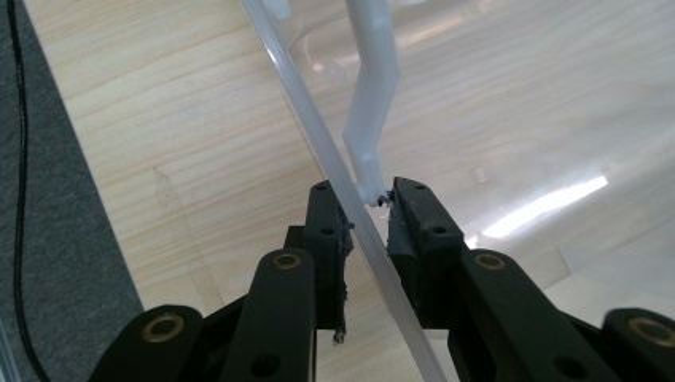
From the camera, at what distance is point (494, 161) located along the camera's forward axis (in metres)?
0.183

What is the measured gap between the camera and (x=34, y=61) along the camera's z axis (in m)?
0.788

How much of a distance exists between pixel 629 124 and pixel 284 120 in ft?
0.619

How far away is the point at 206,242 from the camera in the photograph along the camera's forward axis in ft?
0.565

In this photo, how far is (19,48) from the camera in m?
0.789

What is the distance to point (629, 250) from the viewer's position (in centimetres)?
18.3

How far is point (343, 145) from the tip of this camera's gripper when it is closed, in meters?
0.074

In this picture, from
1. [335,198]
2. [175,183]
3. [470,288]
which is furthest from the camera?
[175,183]

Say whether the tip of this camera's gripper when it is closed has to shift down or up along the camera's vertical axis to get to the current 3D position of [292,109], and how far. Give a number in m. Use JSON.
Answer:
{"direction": "up", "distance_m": 0.050}

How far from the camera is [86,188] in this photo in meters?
0.771

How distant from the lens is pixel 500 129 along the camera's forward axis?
18.4cm

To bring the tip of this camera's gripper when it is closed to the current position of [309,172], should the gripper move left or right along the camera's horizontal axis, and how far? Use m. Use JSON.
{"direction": "left", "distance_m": 0.024}

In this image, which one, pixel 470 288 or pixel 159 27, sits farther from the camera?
pixel 159 27

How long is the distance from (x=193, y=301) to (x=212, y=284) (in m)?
0.012

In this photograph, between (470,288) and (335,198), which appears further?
(335,198)

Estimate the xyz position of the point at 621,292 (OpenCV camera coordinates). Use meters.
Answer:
(0.150, 0.053, 0.181)

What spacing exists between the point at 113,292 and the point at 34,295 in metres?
0.167

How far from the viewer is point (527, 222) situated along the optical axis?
0.181 m

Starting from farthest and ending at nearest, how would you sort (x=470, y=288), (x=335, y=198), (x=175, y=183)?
1. (x=175, y=183)
2. (x=335, y=198)
3. (x=470, y=288)

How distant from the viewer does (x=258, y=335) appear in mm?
54

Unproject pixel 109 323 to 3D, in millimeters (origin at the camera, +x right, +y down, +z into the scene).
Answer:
(-506, 293, 758)

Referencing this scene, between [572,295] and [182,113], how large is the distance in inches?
8.79

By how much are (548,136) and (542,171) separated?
0.065 ft

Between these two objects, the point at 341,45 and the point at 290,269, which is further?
the point at 341,45

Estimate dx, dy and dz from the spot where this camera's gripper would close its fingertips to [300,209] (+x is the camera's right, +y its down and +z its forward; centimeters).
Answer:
(-2.9, 0.2, 6.2)

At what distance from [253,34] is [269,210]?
93 mm

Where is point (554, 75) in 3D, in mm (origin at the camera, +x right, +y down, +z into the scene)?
(119, -64, 188)
